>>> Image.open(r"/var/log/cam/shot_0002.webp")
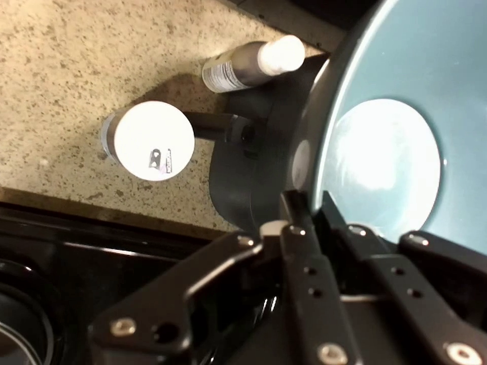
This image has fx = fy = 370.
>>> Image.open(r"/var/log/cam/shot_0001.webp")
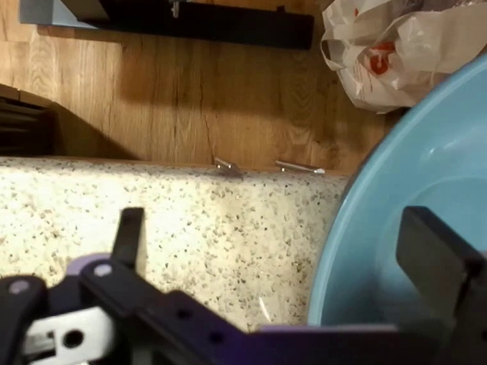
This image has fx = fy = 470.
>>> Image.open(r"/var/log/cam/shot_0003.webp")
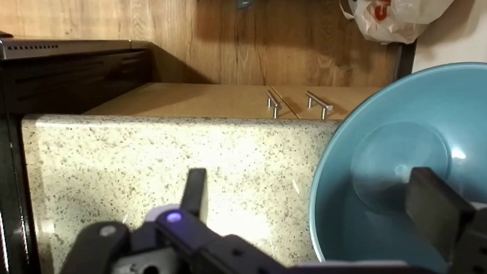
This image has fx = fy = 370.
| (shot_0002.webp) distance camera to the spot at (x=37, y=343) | 40.0 cm |
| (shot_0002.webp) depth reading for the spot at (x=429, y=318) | 8.2 cm |
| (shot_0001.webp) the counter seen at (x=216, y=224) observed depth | 32.4 cm |
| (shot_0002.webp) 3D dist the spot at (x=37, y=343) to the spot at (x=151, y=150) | 24.3 cm |
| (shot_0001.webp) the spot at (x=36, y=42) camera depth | 106.8 cm |
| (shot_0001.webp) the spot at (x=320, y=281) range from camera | 20.5 cm |
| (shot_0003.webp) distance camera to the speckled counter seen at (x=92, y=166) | 49.7 cm |
